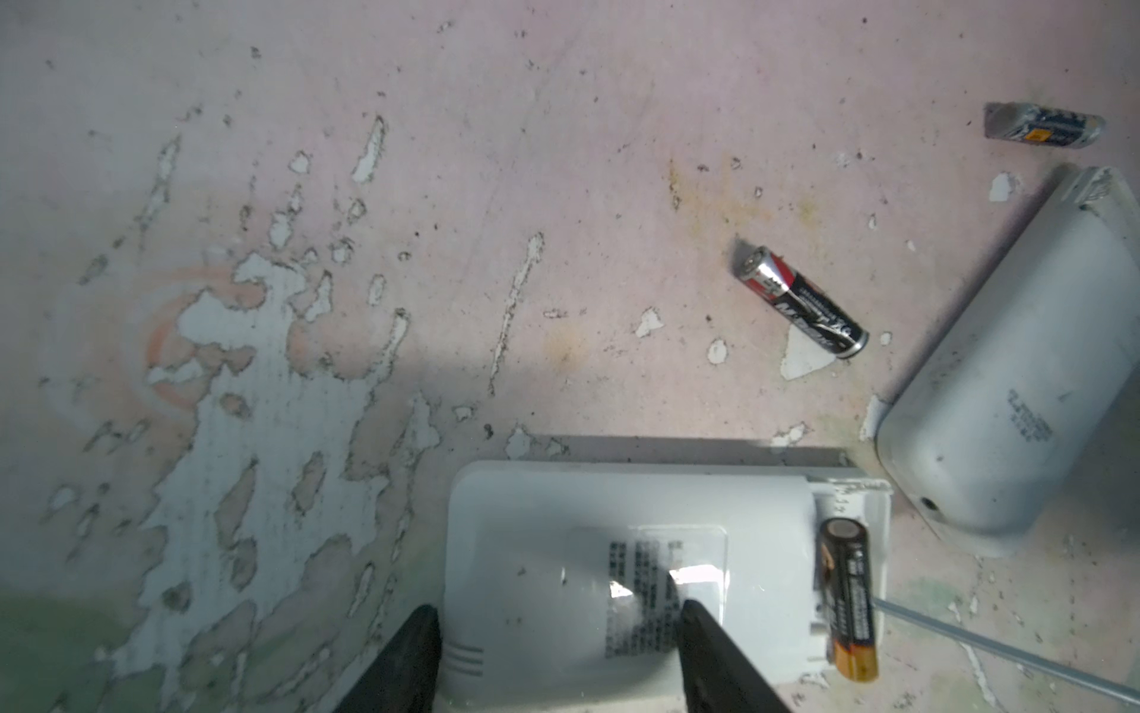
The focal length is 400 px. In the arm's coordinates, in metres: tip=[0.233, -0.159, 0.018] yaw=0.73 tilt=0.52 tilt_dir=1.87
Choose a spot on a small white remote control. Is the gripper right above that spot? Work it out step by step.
Small white remote control: pixel (616, 524)
Spot straight below the gripper: (551, 621)
Offset right in the image ~ 0.015 m
Offset up in the image ~ 0.021 m
Image right, in the arm's axes = (cos(yaw), sin(yaw)) = (cos(0.73), sin(0.73)) = (0.745, 0.667)
Image up, in the arm's axes = (-sin(yaw), cos(yaw)) = (-0.667, 0.745)
Move = offset right * image right + offset up * image up = 0.015 * (0.745, 0.667) + 0.021 * (-0.667, 0.745) = (-0.003, 0.026) m
New position = tip + move = (0.233, -0.159) + (-0.003, 0.026) = (0.230, -0.133) m
Distance to move = sqrt((-0.003)**2 + 0.026**2) = 0.026 m
Lined up (within 0.02 m)? 0.026 >= 0.02, so no
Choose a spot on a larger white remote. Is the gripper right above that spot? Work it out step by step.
Larger white remote: pixel (1011, 382)
Spot straight below the gripper: (551, 621)
Offset right in the image ~ 0.143 m
Offset up in the image ~ 0.055 m
Image right, in the arm's axes = (cos(yaw), sin(yaw)) = (cos(0.73), sin(0.73)) = (0.745, 0.667)
Image up, in the arm's axes = (-sin(yaw), cos(yaw)) = (-0.667, 0.745)
Move = offset right * image right + offset up * image up = 0.143 * (0.745, 0.667) + 0.055 * (-0.667, 0.745) = (0.070, 0.136) m
New position = tip + move = (0.233, -0.159) + (0.070, 0.136) = (0.303, -0.023) m
Distance to move = sqrt(0.070**2 + 0.136**2) = 0.153 m
Lined up (within 0.02 m)? 0.153 >= 0.02, so no
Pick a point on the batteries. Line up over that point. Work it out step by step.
Batteries: pixel (848, 599)
Spot straight below the gripper: (551, 621)
Offset right in the image ~ 0.079 m
Offset up in the image ~ -0.001 m
Image right, in the arm's axes = (cos(yaw), sin(yaw)) = (cos(0.73), sin(0.73)) = (0.745, 0.667)
Image up, in the arm's axes = (-sin(yaw), cos(yaw)) = (-0.667, 0.745)
Move = offset right * image right + offset up * image up = 0.079 * (0.745, 0.667) + (-0.001) * (-0.667, 0.745) = (0.060, 0.052) m
New position = tip + move = (0.233, -0.159) + (0.060, 0.052) = (0.293, -0.107) m
Distance to move = sqrt(0.060**2 + 0.052**2) = 0.079 m
Already lined up (within 0.02 m)? 0.079 >= 0.02, so no
